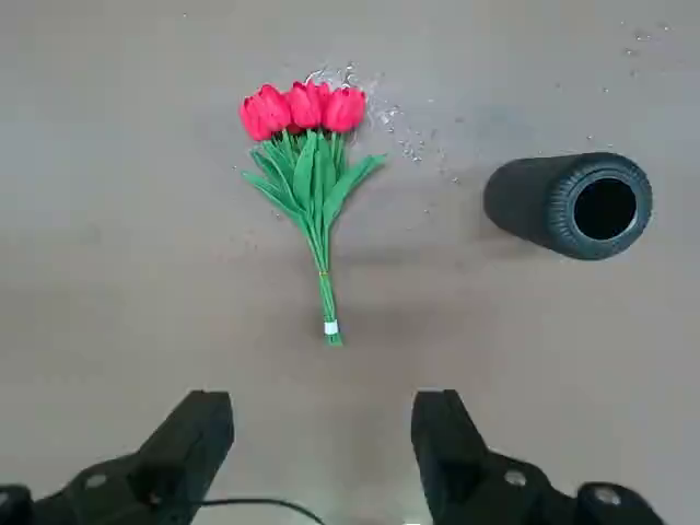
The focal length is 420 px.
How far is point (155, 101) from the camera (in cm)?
52.0
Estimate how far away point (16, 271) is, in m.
0.568
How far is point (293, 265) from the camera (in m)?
0.565
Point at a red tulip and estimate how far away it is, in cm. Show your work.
Pixel: (343, 114)
Opposite edges: (338, 131), (351, 88)
Size in pixels = √((351 − 338)² + (131 − 88)²) = 45 px
Real size ≈ 5.1 cm
Distance = focal length × real size ÷ size in pixels = 420 × 5.1 ÷ 45 = 47.6 cm
